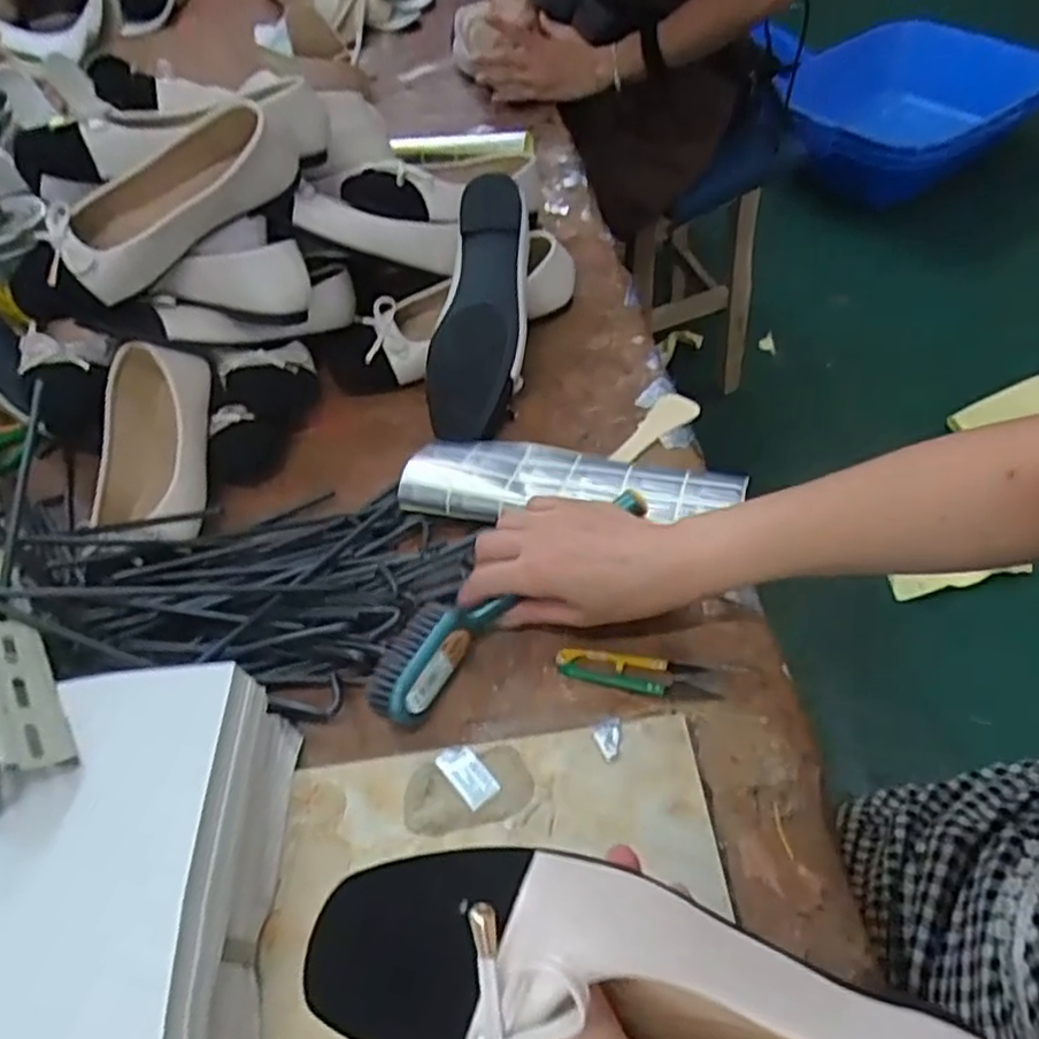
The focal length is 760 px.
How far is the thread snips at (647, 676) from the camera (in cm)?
47.3
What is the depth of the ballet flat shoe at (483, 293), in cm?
63.5
